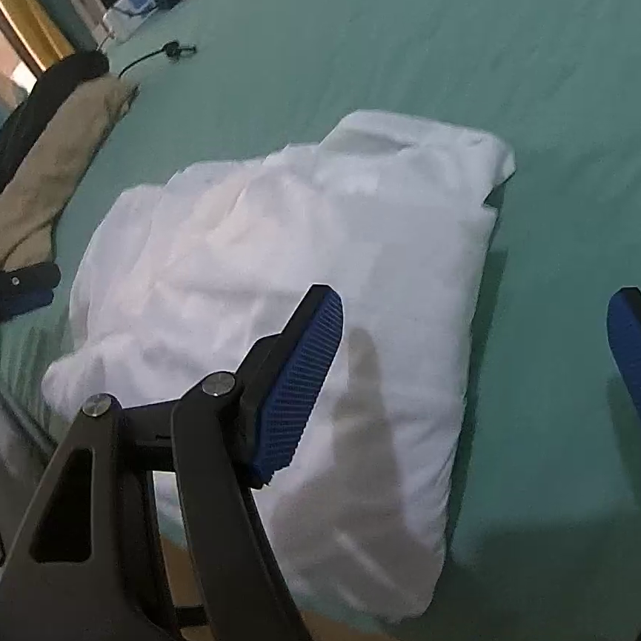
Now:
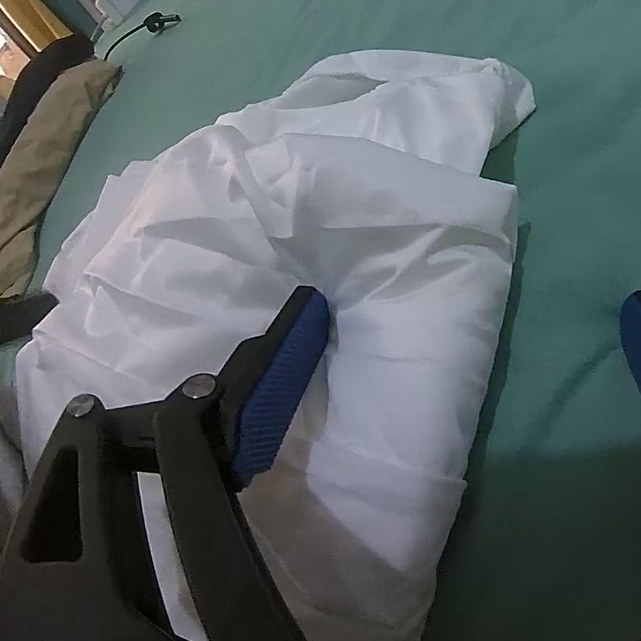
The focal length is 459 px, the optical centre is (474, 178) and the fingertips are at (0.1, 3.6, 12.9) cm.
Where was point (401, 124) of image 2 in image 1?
[427, 173]
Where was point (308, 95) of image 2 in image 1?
[344, 146]
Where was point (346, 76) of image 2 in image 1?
[375, 135]
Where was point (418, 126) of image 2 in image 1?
[439, 175]
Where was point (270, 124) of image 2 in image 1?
[313, 165]
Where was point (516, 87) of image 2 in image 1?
[503, 154]
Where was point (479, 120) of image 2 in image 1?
[481, 176]
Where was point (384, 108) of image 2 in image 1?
[413, 165]
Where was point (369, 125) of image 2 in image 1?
[402, 175]
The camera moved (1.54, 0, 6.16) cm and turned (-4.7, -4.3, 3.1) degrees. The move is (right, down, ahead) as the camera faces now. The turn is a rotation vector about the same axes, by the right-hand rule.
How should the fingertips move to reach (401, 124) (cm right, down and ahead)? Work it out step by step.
In image 1: (427, 173)
Lens distortion: small
Without the rotation = (427, 173) rotated by (4.7, 4.3, -3.1) degrees = (460, 137)
Parallax in x = 460 - 401 = 59 px
Pixels from centre = 460 - 474 = -14 px
Depth = (focal length * move right - pixels from centre * move ahead) / parallax = (459 * 1.54 - (-14) * 6.16) / 59 = (706.86 - (-86.24)) / 59 = 793.1 / 59 = 13.4 cm
Right of the camera = (x - centre x) * depth / focal length = (401 - 474) * 13.4 / 459 = -2.1 cm
Down from the camera = (y - centre y) * depth / focal length = (124 - 178) * 13.4 / 459 = -1.6 cm
Offset = (right, down, depth) - fingertips = (-2.1, -1.6, 13.4) - (0.1, 3.6, 12.9) = (-2.2, -5.2, 0.5) cm
Would the fingertips close on that exact spot? no
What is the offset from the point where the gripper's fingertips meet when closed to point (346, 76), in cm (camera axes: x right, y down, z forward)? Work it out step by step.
In image 1: (375, 135)
Lens distortion: too large to triangulate
Depth ~ 17.0 cm
Right of the camera ~ -5.0 cm
Down from the camera ~ -3.9 cm
Offset = (right, down, depth) - fingertips = (-5.0, -3.9, 17.0) - (0.1, 3.6, 12.9) = (-5.1, -7.5, 4.1) cm
Would the fingertips close on that exact spot? no
